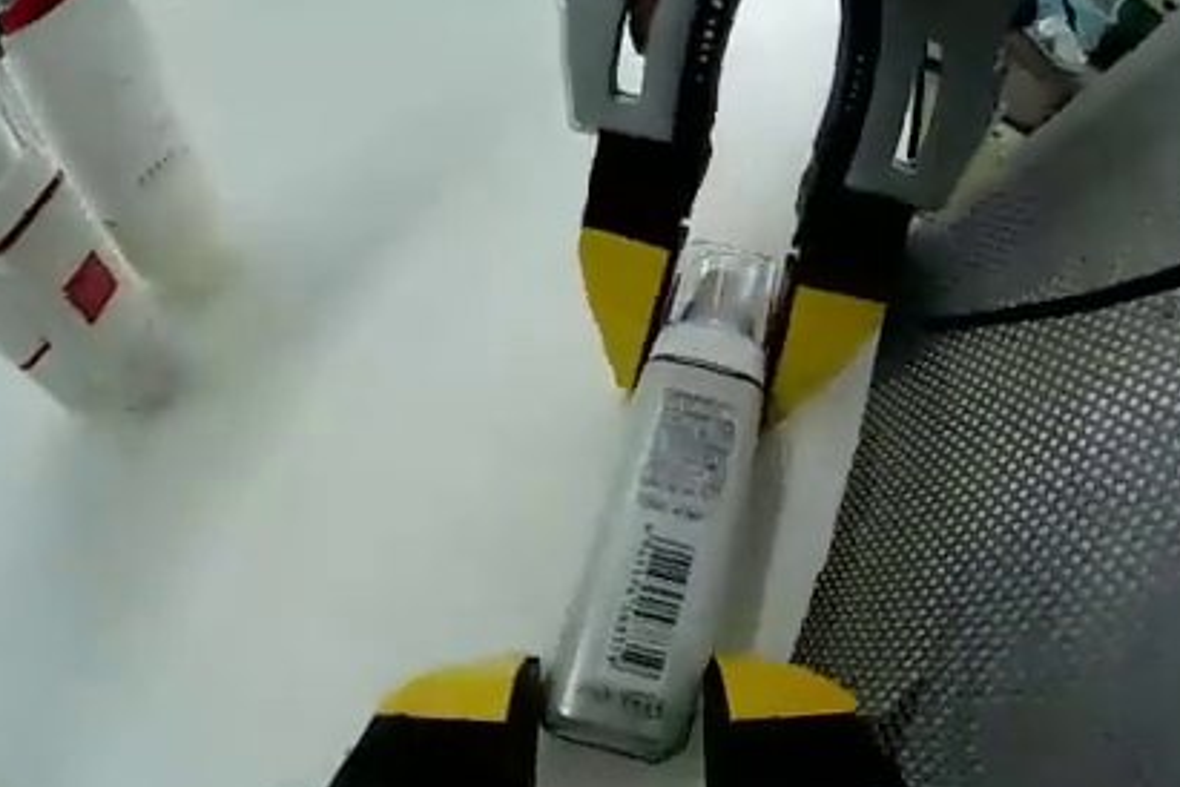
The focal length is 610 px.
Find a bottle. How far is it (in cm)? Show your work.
Pixel: (658, 529)
Opposite edges: (617, 482), (744, 518)
Size in pixels = sqrt((744 - 617)^2 + (518 - 482)^2) = 132 px
Physical size: about 2.7 cm
Depth = focal length * physical size / size in pixels = 610 * 2.7 / 132 = 12.5 cm
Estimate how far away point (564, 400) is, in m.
0.161
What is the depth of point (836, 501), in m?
0.146
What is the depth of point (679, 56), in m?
0.103
